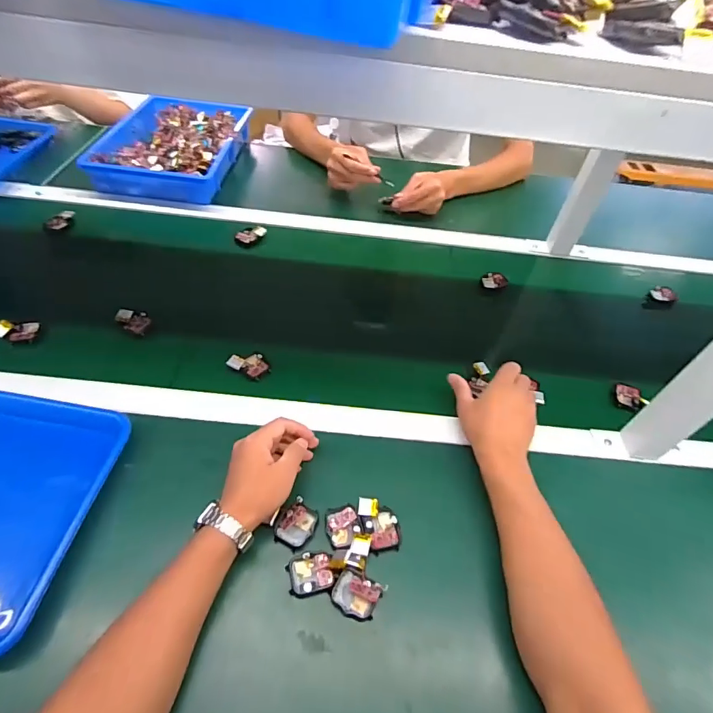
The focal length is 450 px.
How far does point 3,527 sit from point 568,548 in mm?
576

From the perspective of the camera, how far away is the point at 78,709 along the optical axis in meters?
0.33

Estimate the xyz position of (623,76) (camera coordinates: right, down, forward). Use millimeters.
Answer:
(186, -196, 311)

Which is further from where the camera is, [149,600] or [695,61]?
[149,600]

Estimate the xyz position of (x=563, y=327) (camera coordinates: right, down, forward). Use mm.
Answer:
(431, -60, 929)

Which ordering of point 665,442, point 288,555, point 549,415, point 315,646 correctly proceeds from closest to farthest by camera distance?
point 315,646 < point 288,555 < point 665,442 < point 549,415

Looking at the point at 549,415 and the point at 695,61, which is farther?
the point at 549,415

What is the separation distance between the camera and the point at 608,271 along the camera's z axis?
0.84 meters

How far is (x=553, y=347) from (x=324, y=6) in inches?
33.69

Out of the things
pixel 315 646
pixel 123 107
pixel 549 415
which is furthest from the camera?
pixel 123 107

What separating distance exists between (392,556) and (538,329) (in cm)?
65.7

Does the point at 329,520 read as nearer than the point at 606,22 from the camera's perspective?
No

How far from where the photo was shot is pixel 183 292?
691 mm

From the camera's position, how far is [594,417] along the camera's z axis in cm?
75.5

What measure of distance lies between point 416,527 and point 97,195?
34.01 inches

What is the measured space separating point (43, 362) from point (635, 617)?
0.78 metres

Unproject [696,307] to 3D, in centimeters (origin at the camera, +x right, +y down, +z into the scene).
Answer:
(57.6, -8.3, 75.6)

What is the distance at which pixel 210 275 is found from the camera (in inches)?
28.38

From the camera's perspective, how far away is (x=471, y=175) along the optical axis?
97.4cm

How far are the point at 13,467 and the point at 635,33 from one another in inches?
26.96

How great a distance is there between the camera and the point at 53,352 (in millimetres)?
602

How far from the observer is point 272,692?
394 millimetres

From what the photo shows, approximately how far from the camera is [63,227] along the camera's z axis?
2.483 ft
